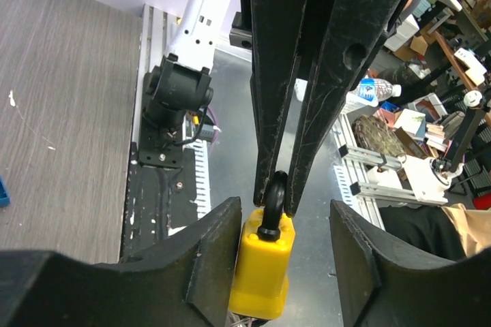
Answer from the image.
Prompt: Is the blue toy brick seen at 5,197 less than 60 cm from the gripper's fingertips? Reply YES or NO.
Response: YES

